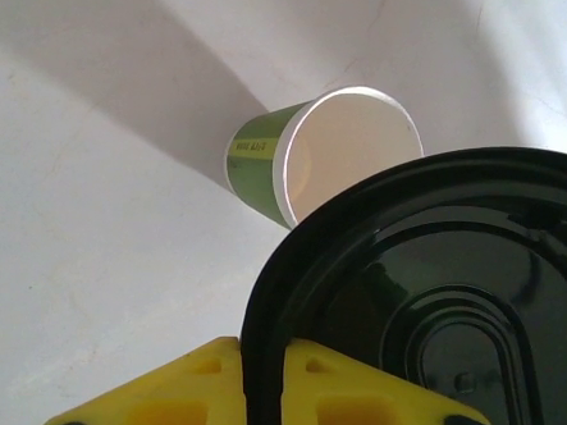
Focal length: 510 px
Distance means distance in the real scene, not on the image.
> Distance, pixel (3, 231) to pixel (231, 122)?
155 millimeters
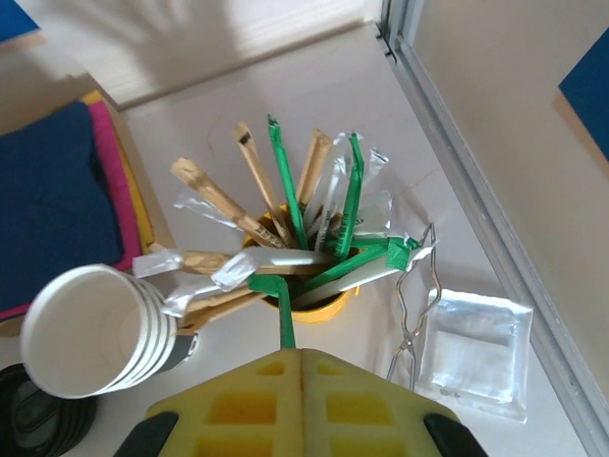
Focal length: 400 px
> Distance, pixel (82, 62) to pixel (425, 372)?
498 millimeters
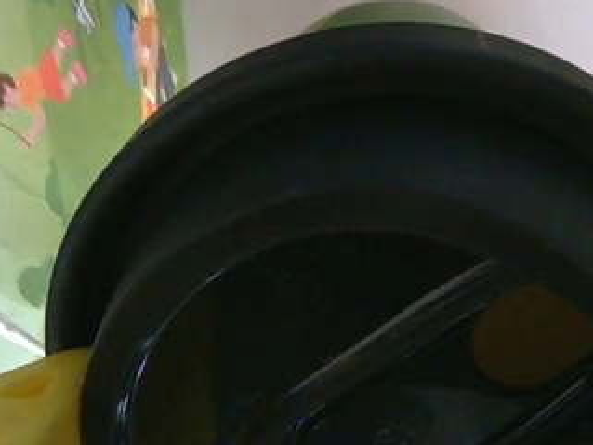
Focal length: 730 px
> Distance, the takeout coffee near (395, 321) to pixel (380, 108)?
24 millimeters
